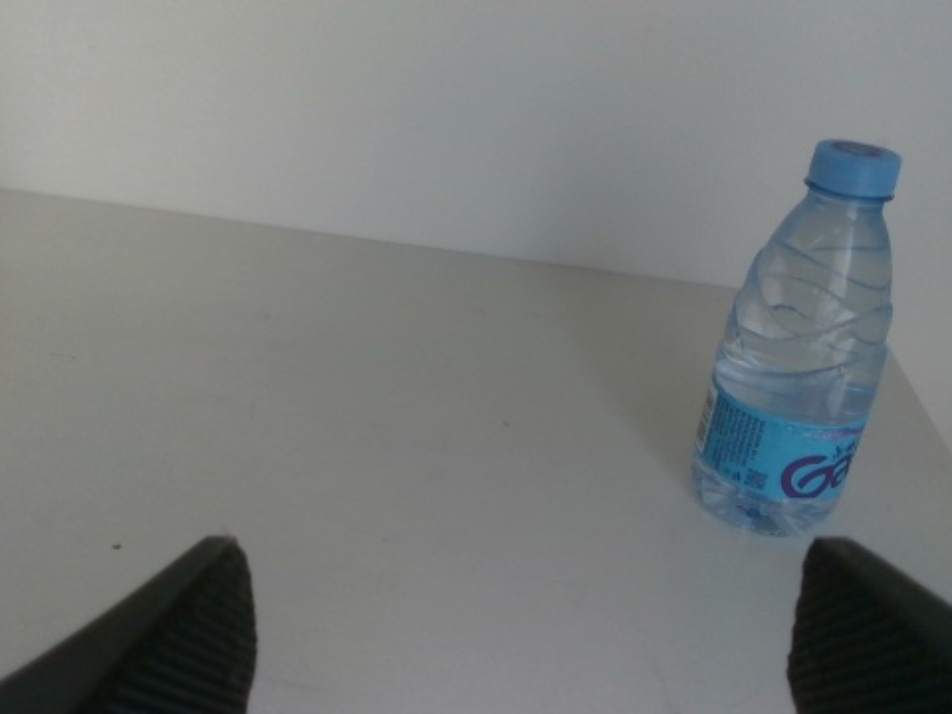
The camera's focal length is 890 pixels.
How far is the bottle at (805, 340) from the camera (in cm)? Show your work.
True size ≈ 16.2 cm
Opposite edges: (750, 530), (863, 146)
Size in the image = √((863 - 750)² + (530 - 146)²) = 400 px
Depth = focal length × true size / size in the image = 890 × 16.2 / 400 = 36.0 cm
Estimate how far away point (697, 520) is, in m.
0.398
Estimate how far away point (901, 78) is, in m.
0.551
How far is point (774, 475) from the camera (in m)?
0.364
